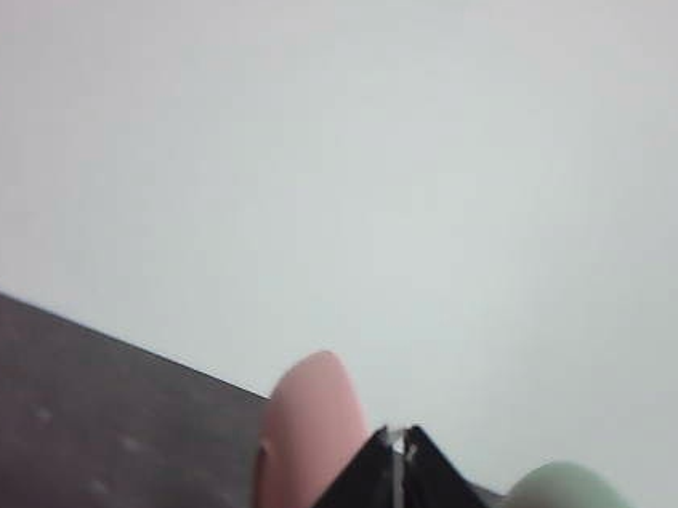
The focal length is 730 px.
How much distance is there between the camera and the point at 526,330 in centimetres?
81.8

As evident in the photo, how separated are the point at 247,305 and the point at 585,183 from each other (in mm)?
391

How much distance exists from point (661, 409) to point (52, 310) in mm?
705

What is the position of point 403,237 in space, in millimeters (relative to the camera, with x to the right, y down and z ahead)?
(68, -17, 767)

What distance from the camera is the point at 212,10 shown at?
2.247 ft

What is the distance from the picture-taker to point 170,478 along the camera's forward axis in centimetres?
54.2

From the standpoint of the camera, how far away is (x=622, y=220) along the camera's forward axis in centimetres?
80.7

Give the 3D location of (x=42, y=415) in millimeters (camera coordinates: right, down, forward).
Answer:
(-210, 116, 538)

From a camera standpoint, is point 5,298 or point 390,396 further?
point 390,396

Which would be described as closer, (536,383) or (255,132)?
(255,132)

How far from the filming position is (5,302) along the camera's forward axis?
69.4 cm

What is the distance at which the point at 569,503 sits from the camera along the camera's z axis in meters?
0.361

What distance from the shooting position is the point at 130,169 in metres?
0.704

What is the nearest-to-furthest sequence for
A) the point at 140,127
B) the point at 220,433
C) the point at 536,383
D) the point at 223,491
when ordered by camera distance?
the point at 223,491 < the point at 220,433 < the point at 140,127 < the point at 536,383

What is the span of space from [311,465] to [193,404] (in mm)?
433

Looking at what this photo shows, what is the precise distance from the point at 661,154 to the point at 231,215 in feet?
1.565

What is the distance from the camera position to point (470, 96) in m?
0.745

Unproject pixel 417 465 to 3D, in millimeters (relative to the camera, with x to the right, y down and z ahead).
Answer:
(11, 31, 103)

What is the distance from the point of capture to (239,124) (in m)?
0.712

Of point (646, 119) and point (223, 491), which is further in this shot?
point (646, 119)

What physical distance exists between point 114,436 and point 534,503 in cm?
32.8

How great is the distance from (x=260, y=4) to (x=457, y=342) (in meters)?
0.405

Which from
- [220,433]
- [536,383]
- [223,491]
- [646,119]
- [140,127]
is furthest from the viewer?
[536,383]
